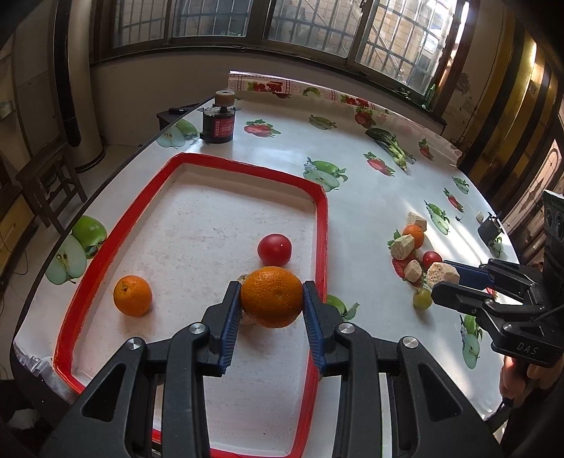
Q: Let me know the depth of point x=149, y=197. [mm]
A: 223
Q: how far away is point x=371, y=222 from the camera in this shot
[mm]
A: 295
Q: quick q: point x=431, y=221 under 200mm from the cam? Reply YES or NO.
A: NO
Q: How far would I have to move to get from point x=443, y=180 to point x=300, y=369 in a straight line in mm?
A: 671
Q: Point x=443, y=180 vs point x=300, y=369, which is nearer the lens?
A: point x=300, y=369
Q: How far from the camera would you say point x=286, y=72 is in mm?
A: 1069
